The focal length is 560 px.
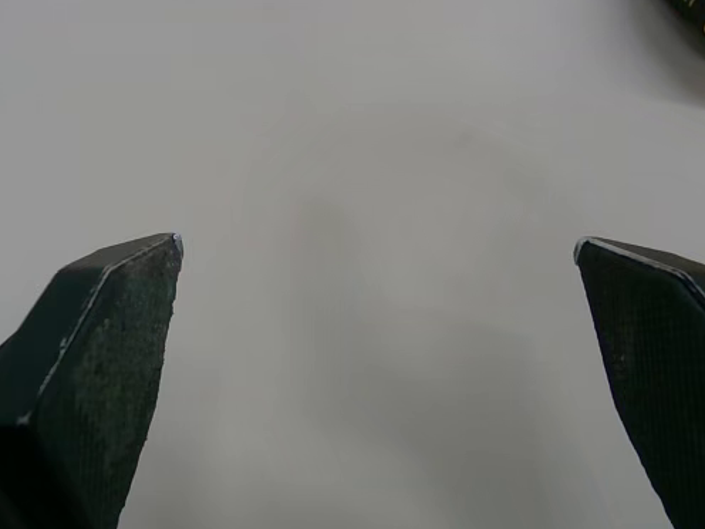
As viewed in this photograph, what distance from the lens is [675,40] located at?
0.147m

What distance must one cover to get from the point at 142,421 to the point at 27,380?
0.024 metres

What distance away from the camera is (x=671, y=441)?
0.232ft

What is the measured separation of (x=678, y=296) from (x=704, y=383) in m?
0.011

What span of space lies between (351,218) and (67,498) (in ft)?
0.294

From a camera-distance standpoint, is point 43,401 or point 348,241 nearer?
point 43,401

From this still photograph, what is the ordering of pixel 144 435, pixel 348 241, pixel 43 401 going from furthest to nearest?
pixel 348 241
pixel 144 435
pixel 43 401

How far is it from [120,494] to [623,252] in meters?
0.078

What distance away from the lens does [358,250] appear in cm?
13.1

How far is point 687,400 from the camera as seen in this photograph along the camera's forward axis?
68mm

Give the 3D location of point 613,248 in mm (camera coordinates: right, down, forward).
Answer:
(41, -3, 88)

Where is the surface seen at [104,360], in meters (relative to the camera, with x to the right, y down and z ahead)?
(-0.030, 0.012, 0.067)

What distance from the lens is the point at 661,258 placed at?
78mm

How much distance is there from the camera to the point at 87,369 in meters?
0.063

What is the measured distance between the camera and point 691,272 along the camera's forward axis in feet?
0.232

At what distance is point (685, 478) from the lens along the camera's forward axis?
68 mm

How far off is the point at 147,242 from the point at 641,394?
7.7 centimetres

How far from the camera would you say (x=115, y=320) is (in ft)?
0.229

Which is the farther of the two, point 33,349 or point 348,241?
point 348,241

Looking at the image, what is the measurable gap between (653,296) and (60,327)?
75 millimetres

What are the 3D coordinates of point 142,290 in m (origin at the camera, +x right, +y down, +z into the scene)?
(-0.030, 0.004, 0.079)

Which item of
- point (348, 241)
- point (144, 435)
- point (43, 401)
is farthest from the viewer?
point (348, 241)
